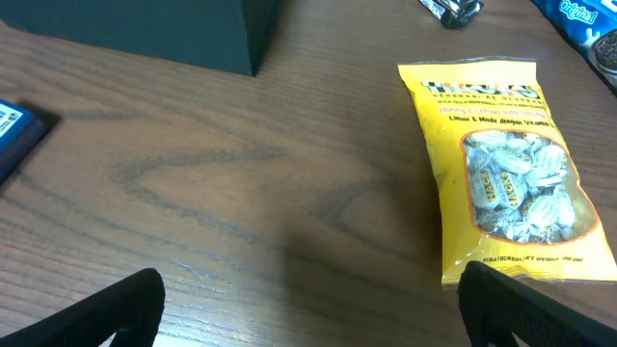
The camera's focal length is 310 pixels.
Which border of the image, left or right, is nearer to the Oreo packet located at x=583, y=18?
right
To push the yellow snack bag located at x=522, y=223 aside, should the gripper travel along the right or left part of the frame?
right
